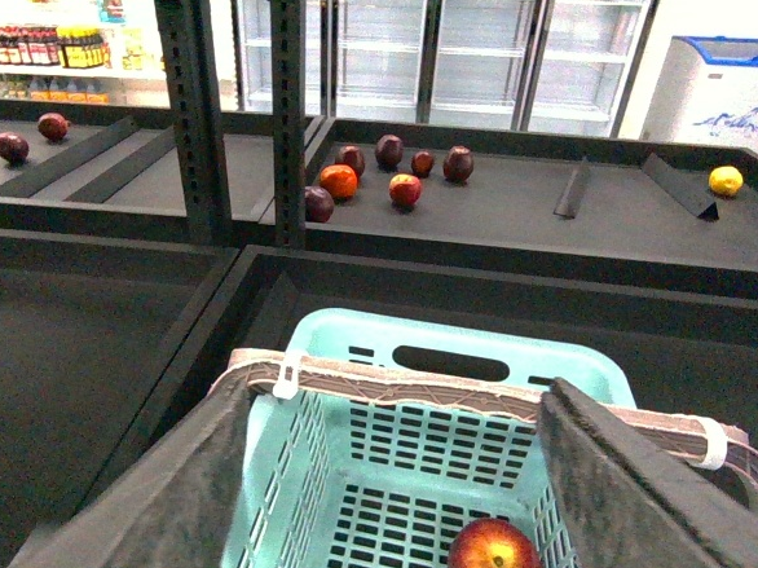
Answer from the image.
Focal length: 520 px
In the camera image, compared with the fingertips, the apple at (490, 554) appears lower.
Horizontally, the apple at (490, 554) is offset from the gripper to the right.
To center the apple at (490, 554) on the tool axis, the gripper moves 0.11 meters to the right and 0.33 meters down.
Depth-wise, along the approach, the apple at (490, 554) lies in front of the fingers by 0.18 meters.
